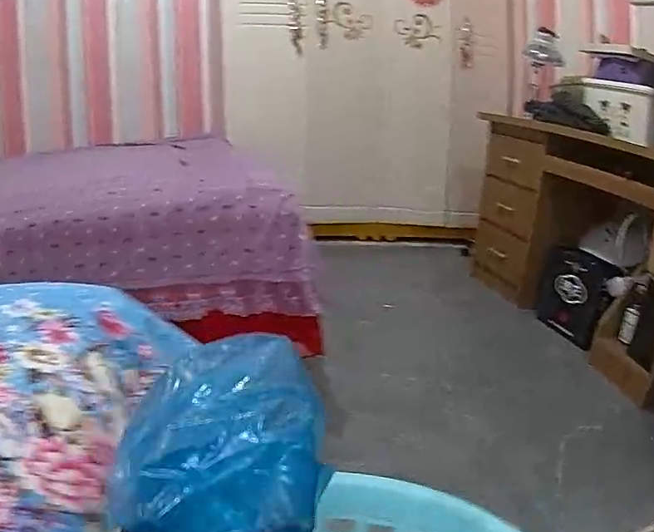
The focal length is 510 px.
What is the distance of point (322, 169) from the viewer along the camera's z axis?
254.7cm

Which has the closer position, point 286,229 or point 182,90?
point 286,229

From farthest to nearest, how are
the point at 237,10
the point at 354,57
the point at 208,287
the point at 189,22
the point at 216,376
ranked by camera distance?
the point at 189,22 > the point at 354,57 > the point at 237,10 > the point at 208,287 > the point at 216,376

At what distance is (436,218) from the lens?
2790mm

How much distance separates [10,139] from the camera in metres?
2.534

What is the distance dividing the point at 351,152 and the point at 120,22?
150.5 centimetres

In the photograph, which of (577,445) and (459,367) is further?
(459,367)

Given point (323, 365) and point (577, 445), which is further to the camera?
point (323, 365)

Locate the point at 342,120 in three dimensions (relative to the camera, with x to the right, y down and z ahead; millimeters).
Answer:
(102, -729, 2500)

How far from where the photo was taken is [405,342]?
5.252 feet

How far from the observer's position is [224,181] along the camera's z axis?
116.6 centimetres

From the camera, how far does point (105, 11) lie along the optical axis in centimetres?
250.4

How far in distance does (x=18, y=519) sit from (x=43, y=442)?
0.215ft

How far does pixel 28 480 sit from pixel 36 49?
9.816 ft

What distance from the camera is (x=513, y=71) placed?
268.5 cm

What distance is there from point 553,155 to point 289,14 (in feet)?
4.380

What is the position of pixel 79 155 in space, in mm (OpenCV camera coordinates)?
(-1021, -516, 1985)

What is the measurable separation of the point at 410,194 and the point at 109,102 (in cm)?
174.5

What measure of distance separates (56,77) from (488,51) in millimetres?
2408

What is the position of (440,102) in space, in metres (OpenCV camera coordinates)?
(0.633, -0.880, 2.612)

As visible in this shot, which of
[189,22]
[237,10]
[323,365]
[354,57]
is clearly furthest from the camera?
[189,22]

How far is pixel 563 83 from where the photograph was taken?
207.3 cm

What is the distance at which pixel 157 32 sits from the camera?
2642 mm
